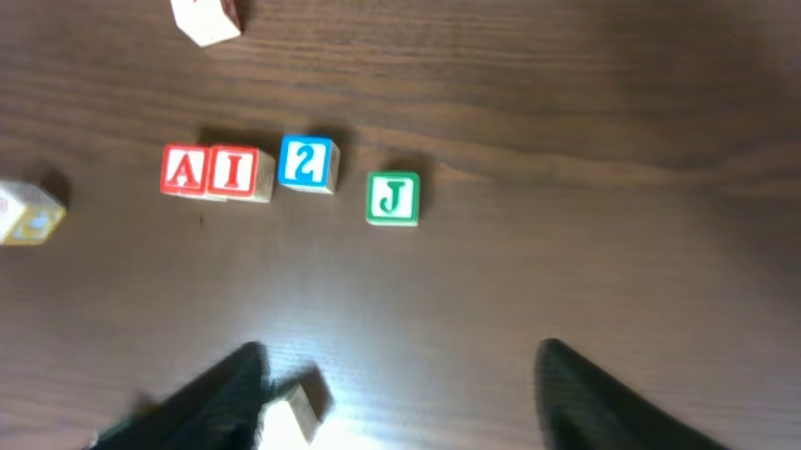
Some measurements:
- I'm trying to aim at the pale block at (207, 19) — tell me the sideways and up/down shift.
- 121 millimetres to the left; 83 millimetres up
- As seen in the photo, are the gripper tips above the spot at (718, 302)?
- no
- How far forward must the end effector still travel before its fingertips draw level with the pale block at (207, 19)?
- 212 millimetres
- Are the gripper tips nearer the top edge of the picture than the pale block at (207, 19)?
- no
